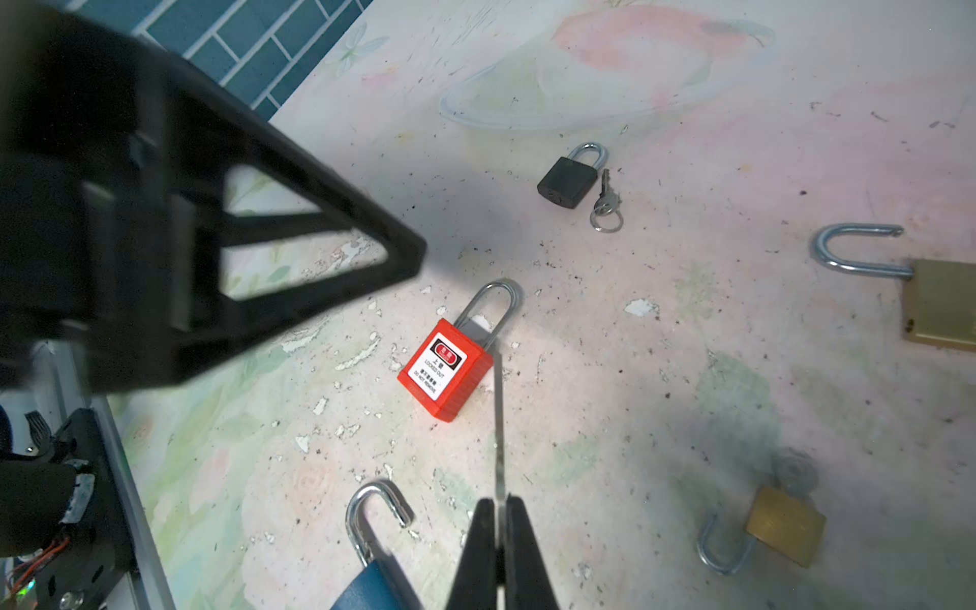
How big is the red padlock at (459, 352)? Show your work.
Physical span ~ 9.2 cm
Opposite edges: (421, 403), (511, 283)
Span in pixels = sqrt((511 - 421)**2 + (403 - 283)**2) = 150 px
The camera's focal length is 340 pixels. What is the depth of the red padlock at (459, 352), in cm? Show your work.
Depth = focal length * physical span / span in pixels = 340 * 9.2 / 150 = 20.9 cm
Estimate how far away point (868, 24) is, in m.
0.218
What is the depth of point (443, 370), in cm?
20.1
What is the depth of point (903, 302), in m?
0.155
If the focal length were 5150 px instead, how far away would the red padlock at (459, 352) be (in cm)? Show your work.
Depth = focal length * physical span / span in pixels = 5150 * 9.2 / 150 = 315.9 cm
